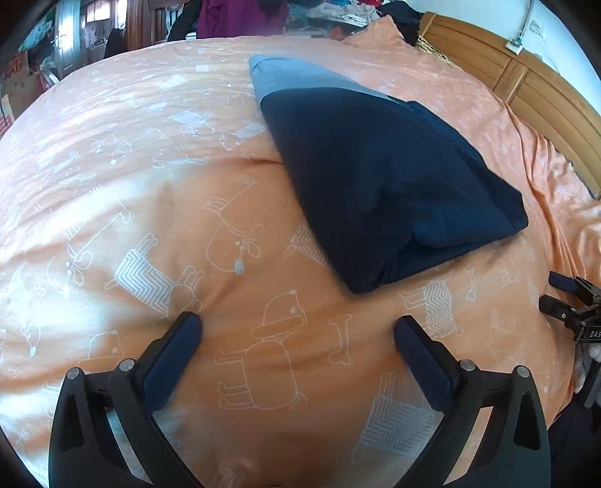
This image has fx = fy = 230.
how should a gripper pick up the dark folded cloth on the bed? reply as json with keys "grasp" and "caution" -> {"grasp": "pinch a folded edge or corner of the dark cloth and lift slowly", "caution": "avoid pinching the bedsheet underneath along with it"}
Tell me the distance between the camera and the spot at pixel <280, 402>. I need it in inches. Return JSON. -> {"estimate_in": 3.4}
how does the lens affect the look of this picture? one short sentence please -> it's a wide fisheye-style view, so things look curved and the corners are dark.
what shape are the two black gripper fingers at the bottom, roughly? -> angled, like bent hooks
What's the depth to the orange bedspread at <157, 180>? I need it in inches. Return JSON. -> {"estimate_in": 5.1}
